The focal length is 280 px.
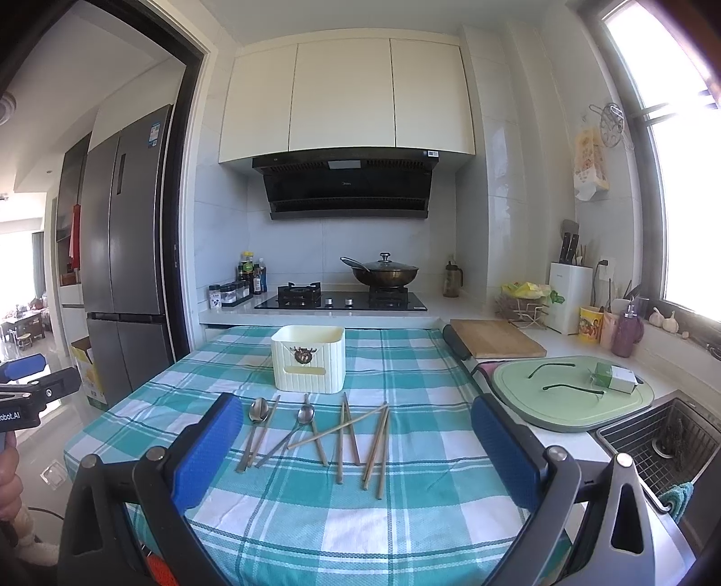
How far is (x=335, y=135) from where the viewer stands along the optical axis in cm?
107.2

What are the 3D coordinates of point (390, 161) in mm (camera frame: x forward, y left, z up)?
(1163, -162, 706)

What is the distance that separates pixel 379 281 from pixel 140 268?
1.133 metres

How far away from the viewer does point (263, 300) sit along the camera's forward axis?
4.344ft

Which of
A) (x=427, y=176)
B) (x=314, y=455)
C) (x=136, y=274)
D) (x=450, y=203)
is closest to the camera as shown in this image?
(x=314, y=455)

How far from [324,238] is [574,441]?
4.917ft

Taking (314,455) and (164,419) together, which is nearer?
(314,455)

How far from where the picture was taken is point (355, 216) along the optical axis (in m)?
1.483

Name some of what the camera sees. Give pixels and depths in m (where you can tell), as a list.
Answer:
- sink (667, 442)
- wooden cutting board (496, 338): 0.707 m
- green board (568, 397): 0.381 m
- teal-and-white checked cloth (406, 361): 0.779 m
- lidded wok (383, 273): 1.186 m
- gas hob (340, 301): 1.268 m

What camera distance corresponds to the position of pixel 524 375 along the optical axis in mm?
490

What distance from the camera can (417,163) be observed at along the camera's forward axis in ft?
3.852

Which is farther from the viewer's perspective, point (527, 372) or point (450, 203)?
point (450, 203)

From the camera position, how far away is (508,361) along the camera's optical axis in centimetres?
58.6

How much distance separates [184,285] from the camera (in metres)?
1.001

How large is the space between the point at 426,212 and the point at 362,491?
1380mm

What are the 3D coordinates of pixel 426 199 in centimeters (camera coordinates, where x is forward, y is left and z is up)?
(134.2, -36.8, 59.3)

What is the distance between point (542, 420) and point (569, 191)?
98.3cm

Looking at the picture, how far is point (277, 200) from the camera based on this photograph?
138.0 cm
